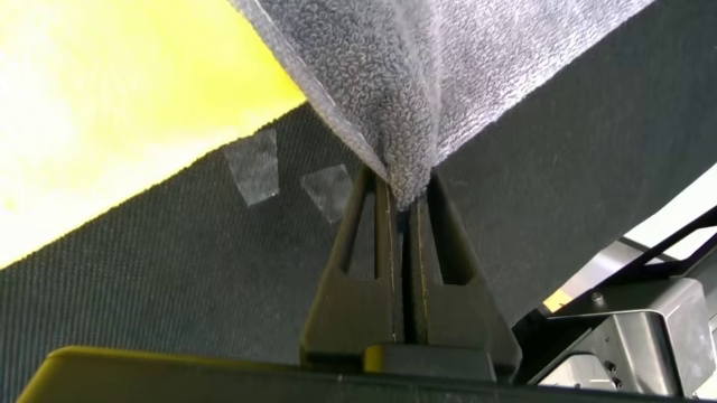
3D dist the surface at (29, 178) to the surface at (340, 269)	0.10m.
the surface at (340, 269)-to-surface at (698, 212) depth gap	0.27m.
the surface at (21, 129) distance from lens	0.10m.
